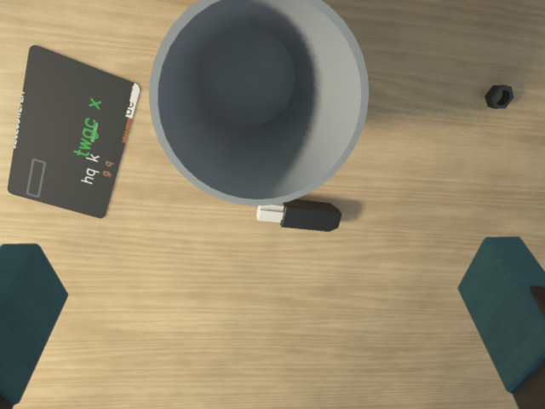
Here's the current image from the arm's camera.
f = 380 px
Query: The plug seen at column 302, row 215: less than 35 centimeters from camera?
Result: yes
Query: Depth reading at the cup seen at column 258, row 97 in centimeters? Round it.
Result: ~21 centimeters
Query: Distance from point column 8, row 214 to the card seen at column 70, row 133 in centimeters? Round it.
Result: ~7 centimeters
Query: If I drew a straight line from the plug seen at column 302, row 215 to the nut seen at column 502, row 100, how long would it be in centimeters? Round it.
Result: ~14 centimeters
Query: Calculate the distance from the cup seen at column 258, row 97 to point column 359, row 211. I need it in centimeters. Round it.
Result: ~10 centimeters
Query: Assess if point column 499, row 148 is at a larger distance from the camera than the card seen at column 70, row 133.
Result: yes
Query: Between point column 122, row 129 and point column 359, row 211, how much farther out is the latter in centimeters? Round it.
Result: ~5 centimeters
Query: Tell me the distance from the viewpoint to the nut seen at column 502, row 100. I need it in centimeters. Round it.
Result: ~23 centimeters
